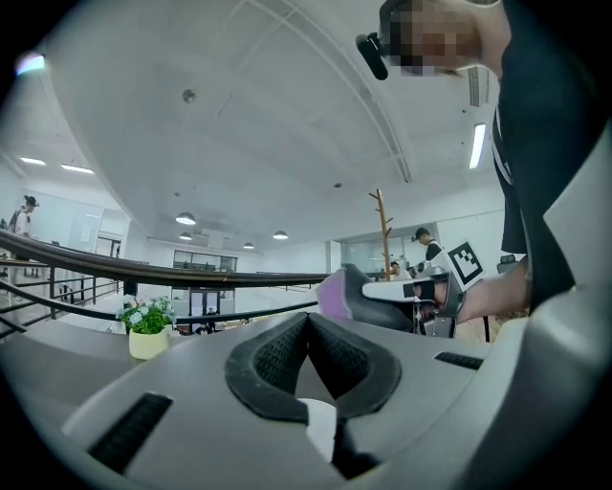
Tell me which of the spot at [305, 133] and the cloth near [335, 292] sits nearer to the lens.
the cloth near [335, 292]

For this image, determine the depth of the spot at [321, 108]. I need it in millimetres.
1895 millimetres

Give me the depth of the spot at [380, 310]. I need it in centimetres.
18.6 centimetres

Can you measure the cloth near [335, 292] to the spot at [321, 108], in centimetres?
285.4 centimetres

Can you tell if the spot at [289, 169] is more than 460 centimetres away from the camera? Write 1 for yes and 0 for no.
0

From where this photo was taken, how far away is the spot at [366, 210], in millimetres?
4047 millimetres

